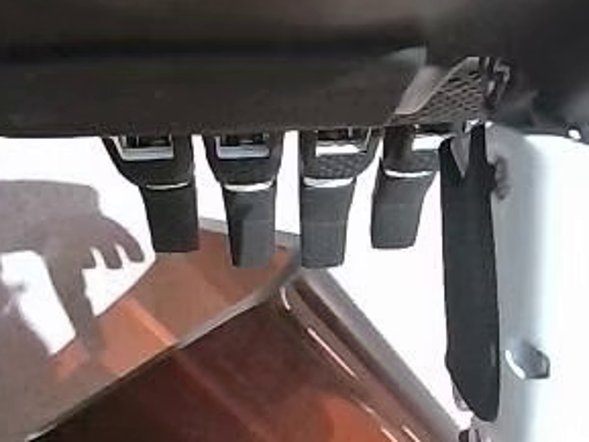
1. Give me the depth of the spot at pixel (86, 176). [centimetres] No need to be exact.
Estimated at 59 centimetres.
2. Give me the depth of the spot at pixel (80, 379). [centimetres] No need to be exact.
Estimated at 57 centimetres.
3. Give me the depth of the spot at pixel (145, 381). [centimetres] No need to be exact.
Estimated at 32 centimetres.
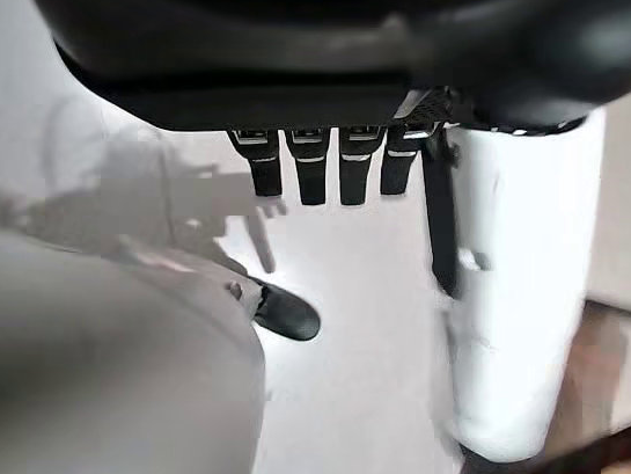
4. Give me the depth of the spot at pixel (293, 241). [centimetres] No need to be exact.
Estimated at 44 centimetres.
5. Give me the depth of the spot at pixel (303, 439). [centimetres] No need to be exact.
Estimated at 45 centimetres.
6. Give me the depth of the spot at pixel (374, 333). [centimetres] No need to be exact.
Estimated at 44 centimetres.
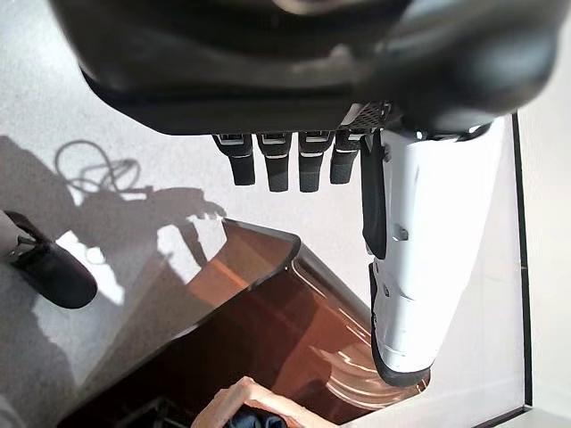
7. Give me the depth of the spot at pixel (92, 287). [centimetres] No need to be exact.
Estimated at 44 centimetres.
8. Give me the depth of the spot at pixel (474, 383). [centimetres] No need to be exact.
Estimated at 118 centimetres.
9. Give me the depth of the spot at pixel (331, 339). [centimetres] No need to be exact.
Estimated at 30 centimetres.
